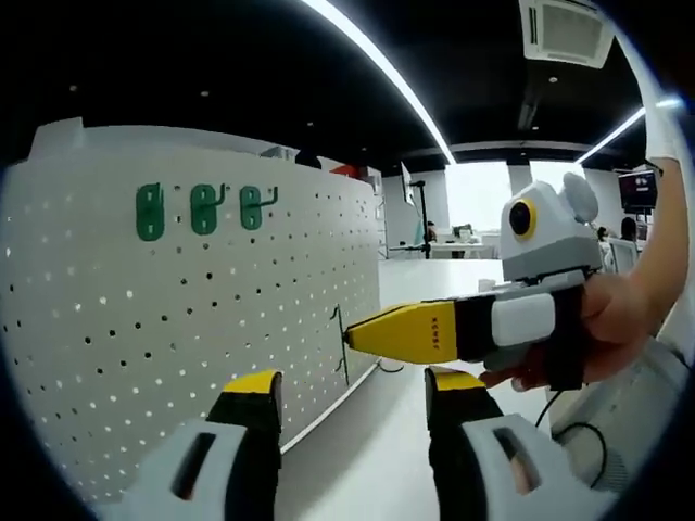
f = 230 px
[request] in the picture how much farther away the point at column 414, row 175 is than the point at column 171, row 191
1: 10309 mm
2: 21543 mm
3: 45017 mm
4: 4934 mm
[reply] 4
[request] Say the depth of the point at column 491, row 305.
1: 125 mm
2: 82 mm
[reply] 2
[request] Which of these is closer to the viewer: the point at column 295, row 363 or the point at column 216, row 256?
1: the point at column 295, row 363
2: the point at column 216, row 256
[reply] 2
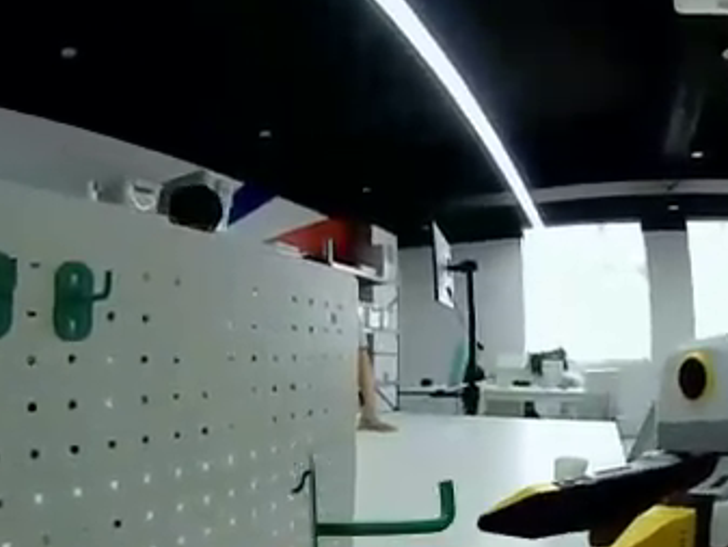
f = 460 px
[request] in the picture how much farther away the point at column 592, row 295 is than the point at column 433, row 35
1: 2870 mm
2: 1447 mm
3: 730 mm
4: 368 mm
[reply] 1
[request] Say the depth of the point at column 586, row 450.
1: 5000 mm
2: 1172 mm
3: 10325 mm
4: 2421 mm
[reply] 2
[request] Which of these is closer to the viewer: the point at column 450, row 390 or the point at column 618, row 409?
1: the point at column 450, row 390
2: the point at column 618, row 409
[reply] 1
